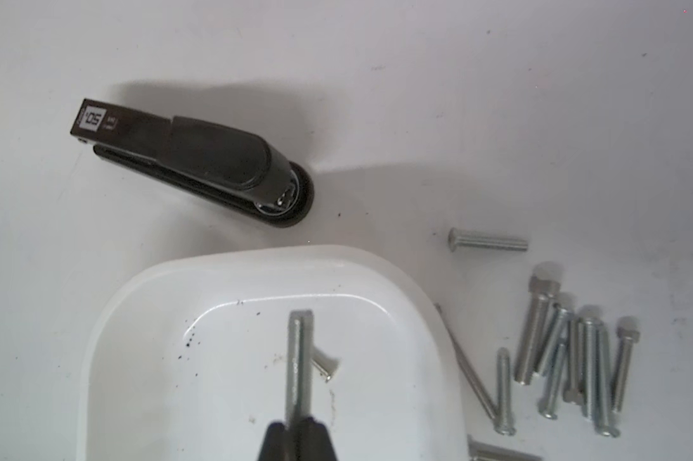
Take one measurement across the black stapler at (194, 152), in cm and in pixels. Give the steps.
True size: about 14.8 cm
Endpoints: (81, 107), (312, 199)
Apparent size = sqrt((312 - 81)^2 + (199 - 107)^2) = 249 px
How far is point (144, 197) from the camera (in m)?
0.276
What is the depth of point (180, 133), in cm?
21.6
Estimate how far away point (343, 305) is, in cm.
22.9
